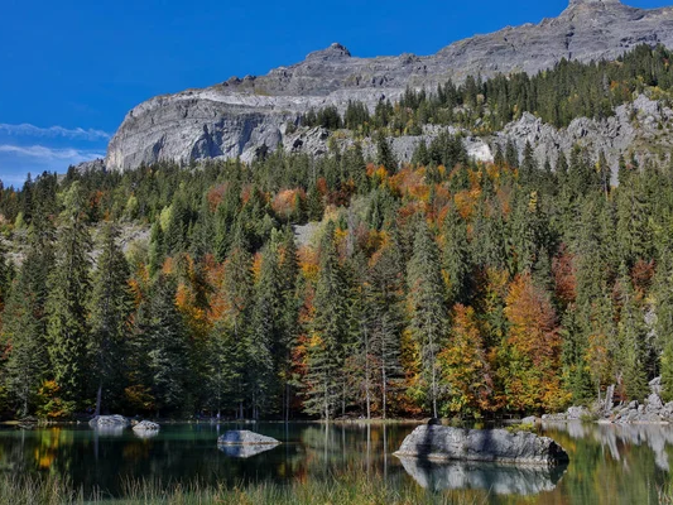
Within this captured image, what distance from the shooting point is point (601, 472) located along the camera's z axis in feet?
80.4

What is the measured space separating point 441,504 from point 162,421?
46.2 meters

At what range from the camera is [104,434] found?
39.3 m

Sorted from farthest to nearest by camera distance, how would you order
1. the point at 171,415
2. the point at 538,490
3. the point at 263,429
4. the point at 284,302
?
the point at 284,302
the point at 171,415
the point at 263,429
the point at 538,490

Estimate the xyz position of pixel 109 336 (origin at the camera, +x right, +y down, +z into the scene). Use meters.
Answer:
(-21.52, 7.96, 55.41)

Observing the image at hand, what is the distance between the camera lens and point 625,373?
5853 cm

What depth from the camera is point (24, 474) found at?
2126cm

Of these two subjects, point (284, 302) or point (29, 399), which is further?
point (284, 302)

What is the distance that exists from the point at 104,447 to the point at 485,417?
4085cm

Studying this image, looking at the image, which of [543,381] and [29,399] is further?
[543,381]

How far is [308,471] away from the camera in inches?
939

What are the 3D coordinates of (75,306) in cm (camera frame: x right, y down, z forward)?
(-2454, 505, 5486)

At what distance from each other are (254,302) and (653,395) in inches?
1667

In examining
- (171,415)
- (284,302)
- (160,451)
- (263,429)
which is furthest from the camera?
(284,302)

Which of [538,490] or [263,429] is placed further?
[263,429]

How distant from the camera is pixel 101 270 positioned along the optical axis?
5886 cm

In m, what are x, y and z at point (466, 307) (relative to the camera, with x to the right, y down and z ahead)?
(15.35, 6.50, 70.25)

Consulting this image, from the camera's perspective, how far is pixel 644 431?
43868mm

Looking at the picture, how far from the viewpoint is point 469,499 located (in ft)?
60.4

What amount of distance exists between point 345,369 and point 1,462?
3992cm

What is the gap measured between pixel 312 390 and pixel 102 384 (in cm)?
2064

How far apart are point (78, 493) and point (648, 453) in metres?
26.4

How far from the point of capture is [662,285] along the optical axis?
6284 cm
